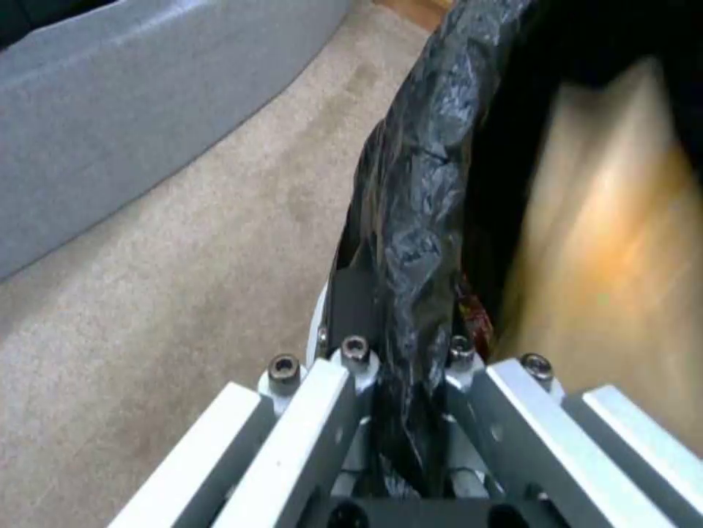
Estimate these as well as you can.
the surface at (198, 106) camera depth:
529 mm.
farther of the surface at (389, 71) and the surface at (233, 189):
The surface at (389, 71).
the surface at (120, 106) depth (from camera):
441 mm.
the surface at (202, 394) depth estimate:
420 mm.
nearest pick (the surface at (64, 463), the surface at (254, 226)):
The surface at (64, 463).
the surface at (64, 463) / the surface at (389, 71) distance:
718 mm.
